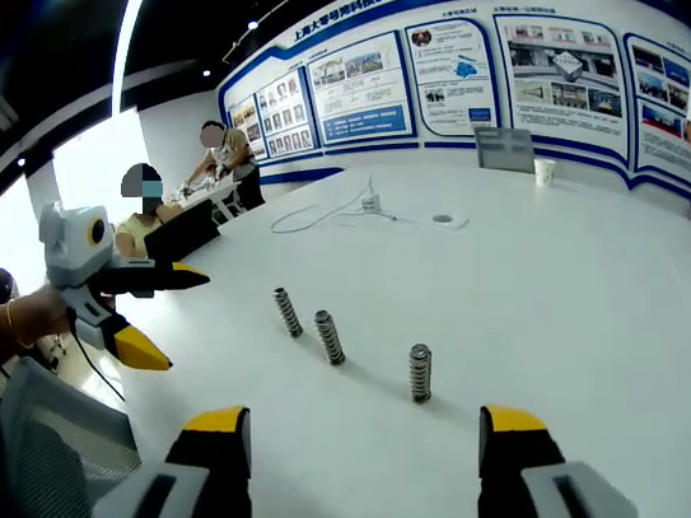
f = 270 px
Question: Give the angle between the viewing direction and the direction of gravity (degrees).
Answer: 63 deg

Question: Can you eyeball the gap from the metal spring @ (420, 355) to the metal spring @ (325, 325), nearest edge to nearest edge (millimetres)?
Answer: 76 mm

